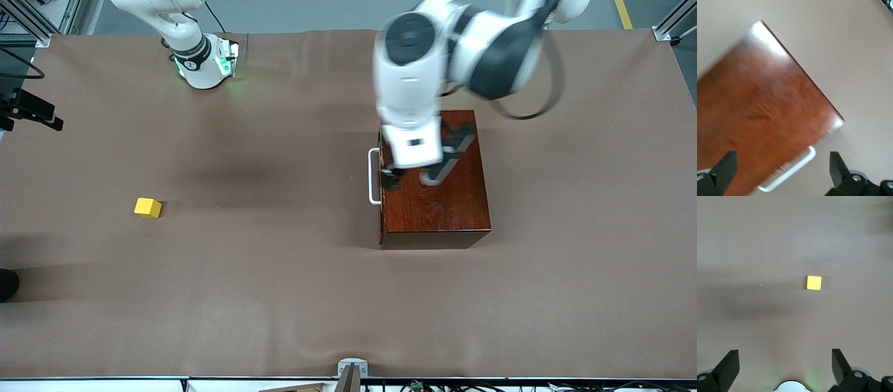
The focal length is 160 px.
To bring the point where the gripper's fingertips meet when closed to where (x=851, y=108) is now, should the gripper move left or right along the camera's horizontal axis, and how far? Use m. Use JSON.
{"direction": "right", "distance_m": 0.198}

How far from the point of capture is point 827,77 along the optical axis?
1.699ft

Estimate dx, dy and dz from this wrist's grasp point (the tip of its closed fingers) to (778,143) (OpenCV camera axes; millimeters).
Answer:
(-21, 27, 153)

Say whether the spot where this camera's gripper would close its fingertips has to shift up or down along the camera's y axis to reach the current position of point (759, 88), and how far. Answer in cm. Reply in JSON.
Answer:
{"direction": "up", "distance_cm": 8.3}

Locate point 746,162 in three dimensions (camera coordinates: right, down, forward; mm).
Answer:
(-99, 133, 320)

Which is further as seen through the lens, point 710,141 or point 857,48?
point 857,48

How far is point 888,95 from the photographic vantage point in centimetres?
51.0

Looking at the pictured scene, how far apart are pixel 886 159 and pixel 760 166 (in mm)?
422

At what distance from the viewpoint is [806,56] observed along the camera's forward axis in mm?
520

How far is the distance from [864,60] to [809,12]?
0.780ft

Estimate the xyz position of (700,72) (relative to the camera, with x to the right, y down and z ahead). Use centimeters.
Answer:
(-32.9, -8.7, 54.0)

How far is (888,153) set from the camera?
514 mm

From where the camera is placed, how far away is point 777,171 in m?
0.318

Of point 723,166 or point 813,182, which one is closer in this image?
point 723,166

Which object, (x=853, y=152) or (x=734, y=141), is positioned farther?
(x=853, y=152)

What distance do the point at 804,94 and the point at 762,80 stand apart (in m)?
0.088

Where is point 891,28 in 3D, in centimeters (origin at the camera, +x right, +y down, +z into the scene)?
(30.5, -22.3, 50.5)

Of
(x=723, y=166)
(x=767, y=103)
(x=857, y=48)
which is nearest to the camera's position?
(x=723, y=166)

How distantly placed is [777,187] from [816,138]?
0.333 meters

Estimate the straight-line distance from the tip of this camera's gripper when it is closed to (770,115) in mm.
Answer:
159

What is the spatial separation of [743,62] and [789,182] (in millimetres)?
426

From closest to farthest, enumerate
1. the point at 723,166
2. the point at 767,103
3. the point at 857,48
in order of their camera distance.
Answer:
the point at 723,166 < the point at 767,103 < the point at 857,48

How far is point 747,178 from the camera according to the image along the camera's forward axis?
0.321 metres

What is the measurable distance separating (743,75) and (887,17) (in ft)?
1.600

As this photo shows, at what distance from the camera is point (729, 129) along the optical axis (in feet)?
1.051

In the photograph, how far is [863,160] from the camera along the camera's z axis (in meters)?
0.518

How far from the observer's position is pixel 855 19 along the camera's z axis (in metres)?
0.510
